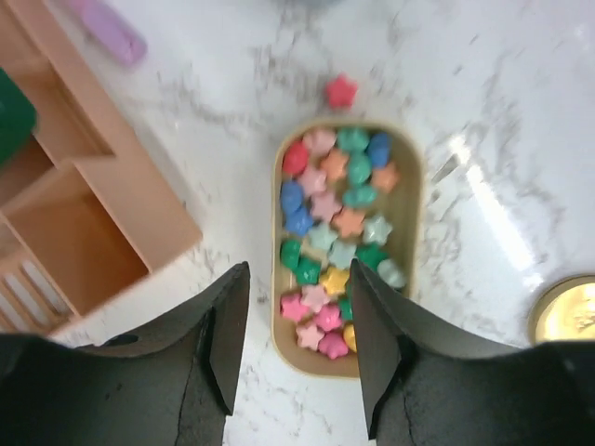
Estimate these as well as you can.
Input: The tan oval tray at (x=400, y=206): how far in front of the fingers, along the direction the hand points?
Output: Still 103 mm.
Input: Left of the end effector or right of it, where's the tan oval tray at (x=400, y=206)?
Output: Pretty sure it's right.
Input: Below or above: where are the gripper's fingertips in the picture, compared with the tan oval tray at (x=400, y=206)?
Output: In the picture, the gripper's fingertips are below the tan oval tray at (x=400, y=206).
